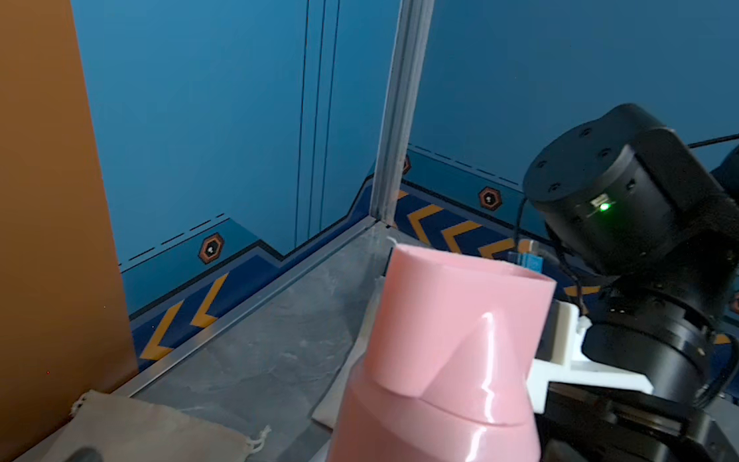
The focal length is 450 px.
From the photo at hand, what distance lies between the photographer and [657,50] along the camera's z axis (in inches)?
26.15

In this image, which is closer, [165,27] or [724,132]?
[165,27]

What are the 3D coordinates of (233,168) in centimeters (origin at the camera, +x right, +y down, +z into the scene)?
(-19.3, -8.1, 60.3)

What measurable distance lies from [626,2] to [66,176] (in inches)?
29.40

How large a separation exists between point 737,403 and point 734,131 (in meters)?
0.375

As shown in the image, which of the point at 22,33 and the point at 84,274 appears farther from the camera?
the point at 84,274

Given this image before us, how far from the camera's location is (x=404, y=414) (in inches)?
5.21

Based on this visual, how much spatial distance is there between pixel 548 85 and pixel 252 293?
58.8 cm

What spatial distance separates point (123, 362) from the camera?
1.847 feet

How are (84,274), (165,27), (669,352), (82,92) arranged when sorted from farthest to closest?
(84,274), (165,27), (82,92), (669,352)

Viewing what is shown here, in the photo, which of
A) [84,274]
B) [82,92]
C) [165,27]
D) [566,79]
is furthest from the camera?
[566,79]

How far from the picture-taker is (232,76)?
1.766 ft

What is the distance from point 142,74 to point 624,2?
651mm

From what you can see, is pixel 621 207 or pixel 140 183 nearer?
pixel 621 207

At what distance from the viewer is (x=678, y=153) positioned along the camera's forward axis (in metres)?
0.240

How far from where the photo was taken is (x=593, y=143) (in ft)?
0.853

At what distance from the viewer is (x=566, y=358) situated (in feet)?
0.654

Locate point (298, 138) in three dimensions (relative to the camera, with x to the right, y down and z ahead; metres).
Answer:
(-0.117, -0.139, 0.697)

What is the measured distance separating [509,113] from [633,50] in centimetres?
19.2

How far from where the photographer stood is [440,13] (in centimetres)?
80.2

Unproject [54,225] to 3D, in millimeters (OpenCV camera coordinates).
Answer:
(-319, -5, 418)

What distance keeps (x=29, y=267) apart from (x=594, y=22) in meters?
0.792

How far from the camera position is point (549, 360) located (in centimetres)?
19.9
